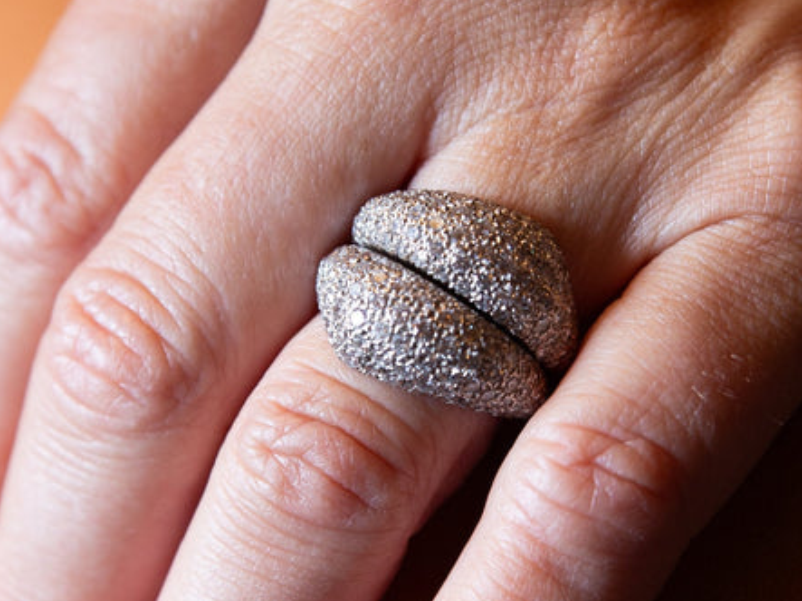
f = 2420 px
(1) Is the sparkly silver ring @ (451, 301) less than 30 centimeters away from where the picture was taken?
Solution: Yes.
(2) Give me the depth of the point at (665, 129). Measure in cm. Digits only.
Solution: 23.4
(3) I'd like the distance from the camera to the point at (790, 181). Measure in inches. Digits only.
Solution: 9.1
